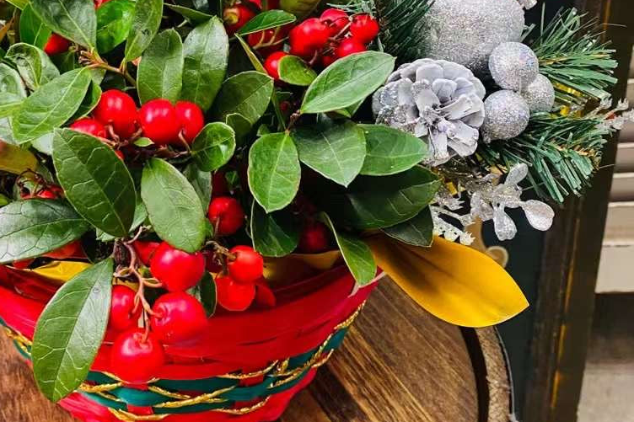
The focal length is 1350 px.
If you stretched a string from the floral arrangement at (231, 77) straight to the pine sprig at (553, 152), how long would it be? Measure in m.
Answer:
0.163
Find the distance between the silver painted pinecone at (434, 107) and the silver glitter ornament ball at (469, 19). Measure in m.
Answer:
0.053
Please report the distance between the lens and the red woven basket. Measure in m.
Answer:
0.716
Estimate the distance between the camera and the floral arrangement at (231, 77). Measure in m.
Answer:
0.658
How far is the silver painted pinecone from where the picture was taken? Measure in m.
Answer:
0.649
What depth would a depth sensor at the camera report for the pine sprig at (553, 152)? Measure in m.
Answer:
0.664
